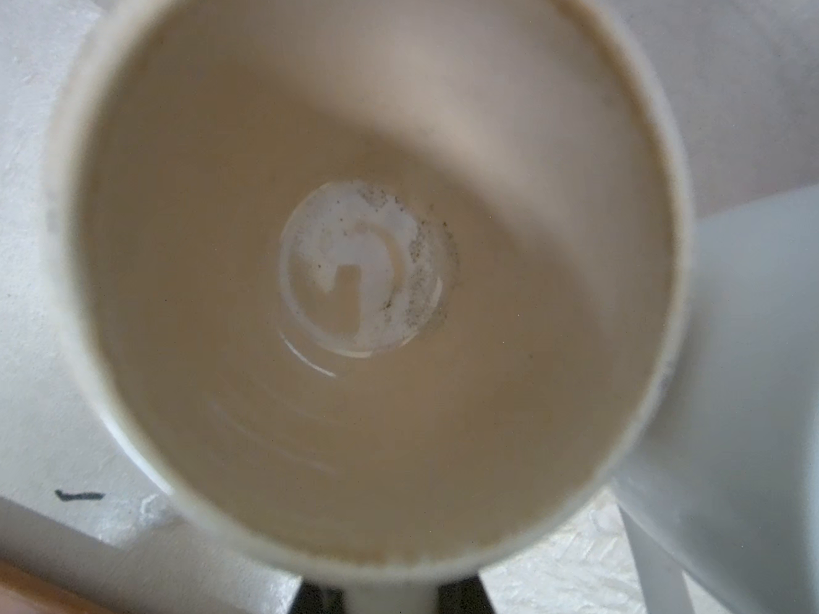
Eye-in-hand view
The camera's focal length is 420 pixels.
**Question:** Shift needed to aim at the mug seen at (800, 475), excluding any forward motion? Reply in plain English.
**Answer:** 0.047 meters to the right and 0.050 meters up to line up with the mug seen at (800, 475).

